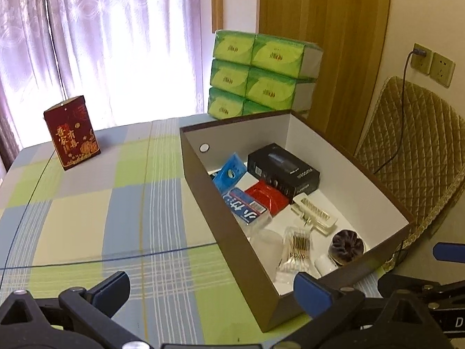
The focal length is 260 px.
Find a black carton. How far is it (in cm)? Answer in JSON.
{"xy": [283, 172], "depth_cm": 46.4}
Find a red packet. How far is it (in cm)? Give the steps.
Pixel: (268, 196)
Edges: (253, 184), (283, 209)
Size in pixels = sqrt((283 - 253)**2 + (209 - 184)**2) = 39 px
Actual size ~ 7.1 cm
Depth = focal length * actual size / size in pixels = 260 * 7.1 / 39 = 47.3 cm
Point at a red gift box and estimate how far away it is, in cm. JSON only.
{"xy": [72, 133], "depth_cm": 50.5}
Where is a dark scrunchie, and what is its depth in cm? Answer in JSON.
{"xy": [347, 246], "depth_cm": 36.1}
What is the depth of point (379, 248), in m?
0.27
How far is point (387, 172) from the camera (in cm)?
73.5
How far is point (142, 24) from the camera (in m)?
1.08
